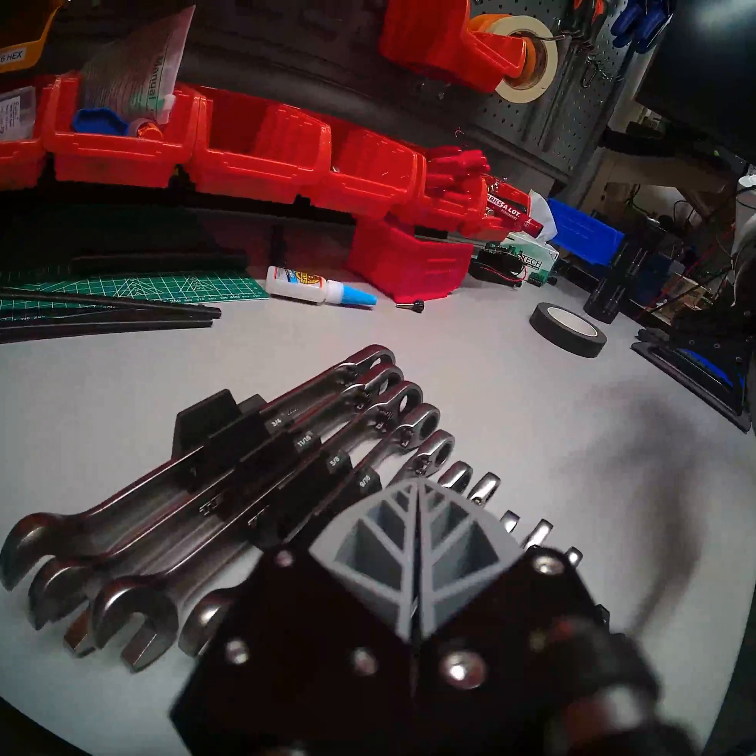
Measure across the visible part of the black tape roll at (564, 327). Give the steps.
Physical size ≈ 10.5 cm
Edge pixels: (534, 311), (601, 348)
Size in pixels = √((601 − 534)² + (348 − 311)²) = 77 px
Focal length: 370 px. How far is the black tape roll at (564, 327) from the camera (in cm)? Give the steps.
Distance from the camera = focal length × physical size ÷ size in pixels = 370 × 10.5 ÷ 77 = 50.5 cm
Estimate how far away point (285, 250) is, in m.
0.428
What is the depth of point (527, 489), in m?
0.249
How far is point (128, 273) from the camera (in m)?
0.289
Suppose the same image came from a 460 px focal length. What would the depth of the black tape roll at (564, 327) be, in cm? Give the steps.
Distance from the camera = focal length × physical size ÷ size in pixels = 460 × 10.5 ÷ 77 = 62.7 cm
